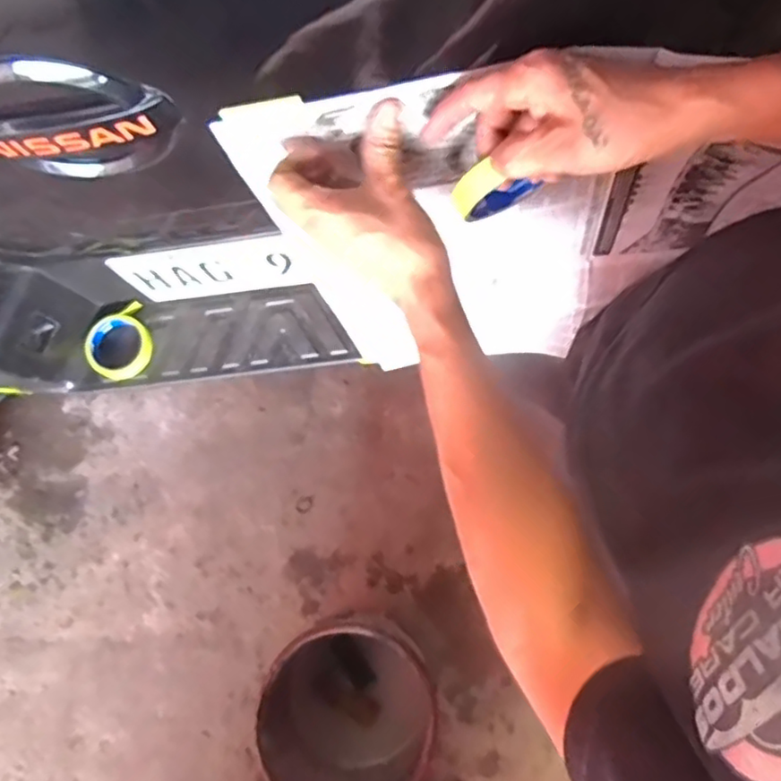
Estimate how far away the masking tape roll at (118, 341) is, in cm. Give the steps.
Edges: (130, 301), (130, 380)
True span ≈ 11.7 cm
Apparent span = 380 - 301 = 79 px
Focal length ≈ 620 px
Distance from the camera = focal length * true span / apparent span = 620 * 11.7 / 79 = 91.8 cm
